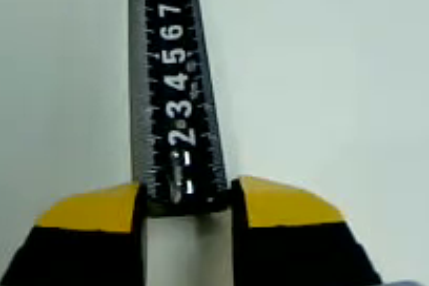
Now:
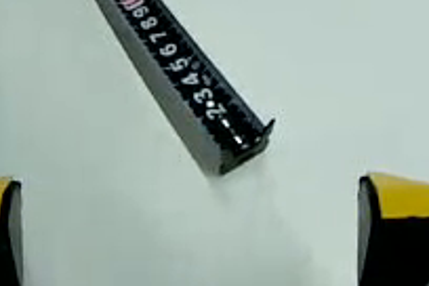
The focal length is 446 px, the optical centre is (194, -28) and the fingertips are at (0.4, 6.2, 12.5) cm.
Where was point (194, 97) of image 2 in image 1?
[166, 107]
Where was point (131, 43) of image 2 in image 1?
[136, 7]
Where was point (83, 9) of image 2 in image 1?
out of view
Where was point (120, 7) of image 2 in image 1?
out of view
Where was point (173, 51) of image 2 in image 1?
[176, 36]
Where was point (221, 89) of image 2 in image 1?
[204, 111]
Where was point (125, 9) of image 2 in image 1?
out of view
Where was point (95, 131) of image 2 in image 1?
[47, 96]
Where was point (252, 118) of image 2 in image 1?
[218, 168]
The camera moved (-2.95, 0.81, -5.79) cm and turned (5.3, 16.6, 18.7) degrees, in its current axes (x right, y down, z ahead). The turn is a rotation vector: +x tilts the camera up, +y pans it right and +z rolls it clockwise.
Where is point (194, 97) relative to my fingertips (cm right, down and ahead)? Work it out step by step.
In image 1: (166, 107)
Lens distortion: small
Without the rotation = (166, 107) rotated by (-5.3, -16.6, -18.7) degrees = (86, 185)
Shift in x = 86 - 194 = -108 px
Pixels from centre = 86 - 194 = -108 px
Depth = (focal length · move right - pixels from centre · move ahead) / shift = (446 · (-2.95) - (-108) · (-5.79)) / (-108) = (-1315.7 - 625.32) / (-108) = -1941.02 / (-108) = 18.0 cm
Right of the camera ≈ 0.0 cm
Down from the camera ≈ 5.2 cm
Offset = (right, down, depth) - fingertips = (0.0, 5.2, 18.0) - (0.4, 6.2, 12.5) = (-0.4, -1.0, 5.5) cm
Would the fingertips close on that exact spot? no
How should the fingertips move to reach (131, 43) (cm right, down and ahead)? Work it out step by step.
In image 1: (136, 7)
Lens distortion: small
Without the rotation = (136, 7) rotated by (-5.3, -16.6, -18.7) degrees = (19, 94)
Shift in x = 19 - 131 = -112 px
Pixels from centre = 19 - 194 = -175 px
Depth = (focal length · move right - pixels from centre · move ahead) / shift = (446 · (-2.95) - (-175) · (-5.79)) / (-112) = (-1315.7 - 1013.25) / (-112) = -2328.95 / (-112) = 20.8 cm
Right of the camera = (x - centre x) · depth / focal length = (131 - 194) · 20.8 / 446 = -2.9 cm
Down from the camera = (y - centre y) · depth / focal length = (43 - (-28)) · 20.8 / 446 = 3.3 cm
Offset = (right, down, depth) - fingertips = (-2.9, 3.3, 20.8) - (0.4, 6.2, 12.5) = (-3.3, -2.9, 8.3) cm
Would the fingertips close on that exact spot? no
